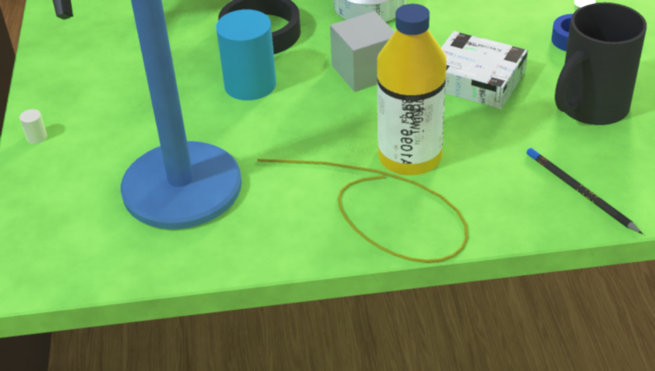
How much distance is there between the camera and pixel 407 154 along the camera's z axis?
950 mm

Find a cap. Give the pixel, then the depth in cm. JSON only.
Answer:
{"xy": [33, 126], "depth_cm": 101.1}

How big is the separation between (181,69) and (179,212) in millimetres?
242

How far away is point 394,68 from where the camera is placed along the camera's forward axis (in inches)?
35.18

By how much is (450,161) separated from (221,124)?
0.240 metres

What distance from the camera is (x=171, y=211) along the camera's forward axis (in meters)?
0.925

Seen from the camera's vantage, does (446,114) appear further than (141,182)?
Yes

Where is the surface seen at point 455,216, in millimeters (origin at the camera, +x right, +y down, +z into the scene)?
(117, 29, 925)

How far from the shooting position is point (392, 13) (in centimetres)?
115.1

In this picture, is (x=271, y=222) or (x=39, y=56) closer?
(x=271, y=222)

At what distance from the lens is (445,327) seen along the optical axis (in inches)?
79.95

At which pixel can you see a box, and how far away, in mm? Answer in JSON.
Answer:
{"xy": [482, 69], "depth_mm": 1039}

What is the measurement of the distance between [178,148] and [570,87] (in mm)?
392

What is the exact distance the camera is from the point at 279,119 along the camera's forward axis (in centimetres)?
103.9

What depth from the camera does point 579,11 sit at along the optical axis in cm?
98.7

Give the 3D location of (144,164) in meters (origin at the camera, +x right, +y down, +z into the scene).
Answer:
(-0.177, -0.021, 0.975)

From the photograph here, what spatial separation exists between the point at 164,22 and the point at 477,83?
34.7cm

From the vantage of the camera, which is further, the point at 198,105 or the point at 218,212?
the point at 198,105

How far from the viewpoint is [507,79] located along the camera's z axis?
1025 mm
